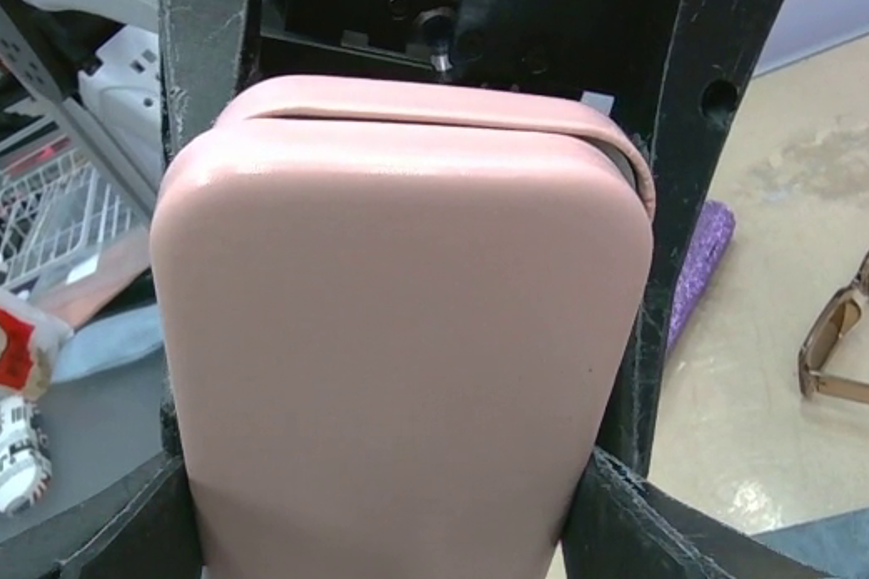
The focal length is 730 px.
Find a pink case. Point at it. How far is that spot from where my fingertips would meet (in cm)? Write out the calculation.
Where the fingertips would meet: at (383, 493), depth ~ 14.8 cm
Pink case: at (406, 237), depth ~ 9.4 cm
Forward = object depth - fingertip depth = 9.4 - 14.8 = -5.4 cm
Right of the fingertips ~ 0.4 cm
Down from the fingertips ~ -4.3 cm
Total distance = sqrt(forward**2 + right**2 + down**2) = sqrt((-5.4)**2 + 0.4**2 + (-4.3)**2) = 6.9 cm
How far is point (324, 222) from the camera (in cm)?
9.2
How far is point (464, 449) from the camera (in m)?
0.115
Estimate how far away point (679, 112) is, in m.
0.139
